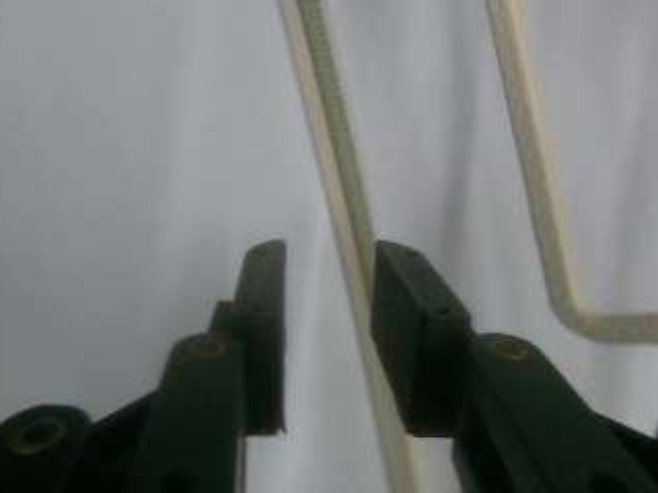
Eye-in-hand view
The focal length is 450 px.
the surface at (593, 331)/the surface at (274, 19) closer to camera = The surface at (274, 19)
the surface at (471, 62)/the surface at (262, 374) closer to camera = The surface at (262, 374)
distance from the surface at (360, 407) to the surface at (533, 212) = 0.09 meters
camera-to-surface at (364, 40) distance = 0.15 meters
camera depth of the surface at (360, 407) = 0.15 meters
